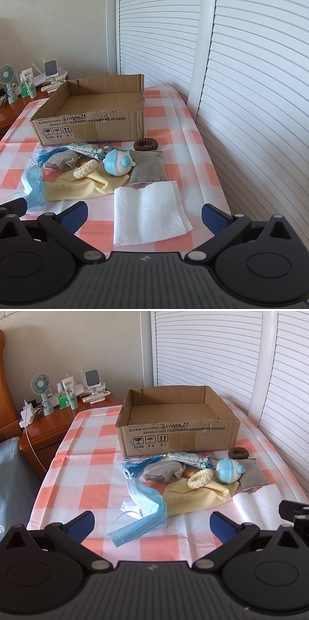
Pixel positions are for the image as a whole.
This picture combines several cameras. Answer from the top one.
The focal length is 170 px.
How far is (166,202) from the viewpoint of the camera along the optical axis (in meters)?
0.267

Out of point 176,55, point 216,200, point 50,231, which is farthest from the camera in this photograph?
point 176,55

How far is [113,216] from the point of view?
0.258 meters

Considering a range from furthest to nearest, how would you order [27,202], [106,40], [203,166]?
[106,40], [203,166], [27,202]

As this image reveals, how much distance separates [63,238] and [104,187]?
0.227 metres

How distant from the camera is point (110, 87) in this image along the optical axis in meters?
0.533

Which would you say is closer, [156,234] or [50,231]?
[50,231]

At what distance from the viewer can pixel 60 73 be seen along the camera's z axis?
83.0 centimetres

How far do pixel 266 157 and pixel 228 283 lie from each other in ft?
1.252

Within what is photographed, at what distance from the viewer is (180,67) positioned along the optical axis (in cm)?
56.1

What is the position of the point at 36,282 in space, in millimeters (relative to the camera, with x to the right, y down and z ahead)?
(-35, 38, 33)

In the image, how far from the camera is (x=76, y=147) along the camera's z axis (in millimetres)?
326

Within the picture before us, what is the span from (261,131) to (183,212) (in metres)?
0.249

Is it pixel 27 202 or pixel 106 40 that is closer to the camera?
pixel 27 202

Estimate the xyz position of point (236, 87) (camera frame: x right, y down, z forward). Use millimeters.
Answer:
(191, -156, 357)

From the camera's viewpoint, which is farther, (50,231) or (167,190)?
(167,190)

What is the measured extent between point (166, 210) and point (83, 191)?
0.143 m

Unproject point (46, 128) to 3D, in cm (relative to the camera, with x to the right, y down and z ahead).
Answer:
(-23.4, -5.9, 33.3)

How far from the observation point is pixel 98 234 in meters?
0.235

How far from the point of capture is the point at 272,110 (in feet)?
0.962

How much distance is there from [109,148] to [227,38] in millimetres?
367

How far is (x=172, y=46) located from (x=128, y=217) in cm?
57.6

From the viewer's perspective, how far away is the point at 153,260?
0.053m
